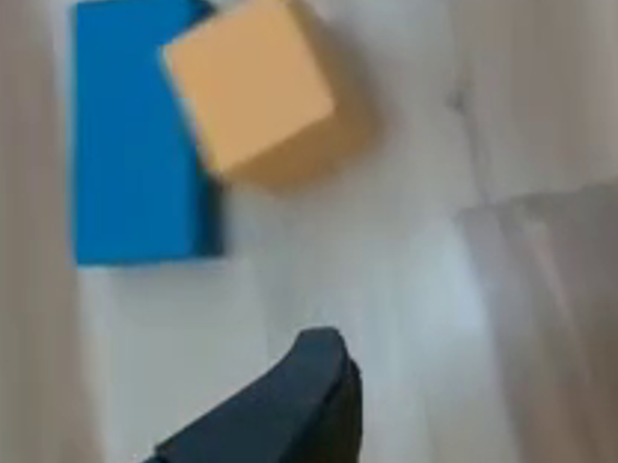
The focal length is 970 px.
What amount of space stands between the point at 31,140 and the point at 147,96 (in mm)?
40

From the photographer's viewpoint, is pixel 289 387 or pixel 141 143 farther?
pixel 141 143

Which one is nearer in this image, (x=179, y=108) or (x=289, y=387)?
(x=289, y=387)

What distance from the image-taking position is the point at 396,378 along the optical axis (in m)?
0.209

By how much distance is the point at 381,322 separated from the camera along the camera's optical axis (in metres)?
0.211

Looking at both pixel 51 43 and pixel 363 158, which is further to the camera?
pixel 51 43

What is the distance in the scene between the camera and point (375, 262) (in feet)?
0.698

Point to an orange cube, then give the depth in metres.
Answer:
(268, 87), 0.192 metres

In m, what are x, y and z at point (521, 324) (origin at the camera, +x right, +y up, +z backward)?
(0.045, -0.020, -0.200)

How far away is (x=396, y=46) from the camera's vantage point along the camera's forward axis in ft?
0.707

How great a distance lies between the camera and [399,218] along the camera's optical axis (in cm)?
21.2

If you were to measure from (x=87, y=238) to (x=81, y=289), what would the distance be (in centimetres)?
1.7

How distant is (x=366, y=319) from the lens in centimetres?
21.2

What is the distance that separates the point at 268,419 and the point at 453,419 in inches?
4.98

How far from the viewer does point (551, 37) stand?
0.203m

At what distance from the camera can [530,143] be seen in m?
0.203

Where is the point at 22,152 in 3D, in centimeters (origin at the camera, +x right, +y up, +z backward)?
(-6.8, 1.9, -24.5)

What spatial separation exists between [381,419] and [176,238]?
0.195ft

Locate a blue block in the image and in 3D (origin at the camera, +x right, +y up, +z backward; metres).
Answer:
(141, 146), at (-0.036, 0.019, -0.221)
